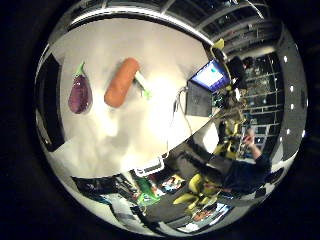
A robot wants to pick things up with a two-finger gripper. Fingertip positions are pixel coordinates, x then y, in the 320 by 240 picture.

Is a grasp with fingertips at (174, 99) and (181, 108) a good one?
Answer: No

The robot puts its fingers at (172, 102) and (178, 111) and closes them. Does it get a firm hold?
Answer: Yes

